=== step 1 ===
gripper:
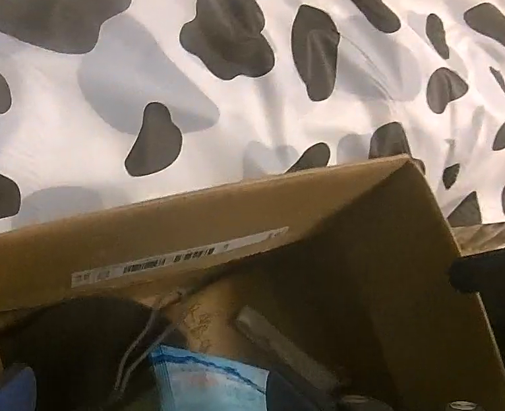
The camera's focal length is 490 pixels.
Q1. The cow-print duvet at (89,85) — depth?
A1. 25.3 centimetres

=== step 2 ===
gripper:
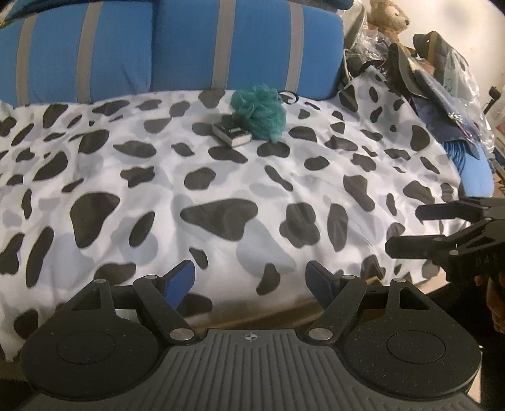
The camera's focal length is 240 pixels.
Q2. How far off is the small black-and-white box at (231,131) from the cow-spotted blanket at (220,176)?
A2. 12.2 centimetres

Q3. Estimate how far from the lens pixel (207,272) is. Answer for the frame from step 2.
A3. 27.5 centimetres

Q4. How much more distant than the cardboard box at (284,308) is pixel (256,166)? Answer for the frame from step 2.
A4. 12.5 centimetres

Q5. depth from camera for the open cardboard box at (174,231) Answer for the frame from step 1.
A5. 23.7 centimetres

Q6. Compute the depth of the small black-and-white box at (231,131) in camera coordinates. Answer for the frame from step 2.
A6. 45.2 centimetres

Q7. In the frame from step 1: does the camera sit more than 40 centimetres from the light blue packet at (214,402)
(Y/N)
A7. N

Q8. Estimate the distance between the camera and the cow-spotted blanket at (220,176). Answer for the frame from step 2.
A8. 38.8 centimetres

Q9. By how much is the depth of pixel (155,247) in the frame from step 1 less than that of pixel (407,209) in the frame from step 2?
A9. 17.9 centimetres

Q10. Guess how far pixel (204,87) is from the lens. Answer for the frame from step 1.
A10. 29.0 centimetres

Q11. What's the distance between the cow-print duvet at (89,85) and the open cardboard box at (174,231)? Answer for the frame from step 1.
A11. 9.6 centimetres

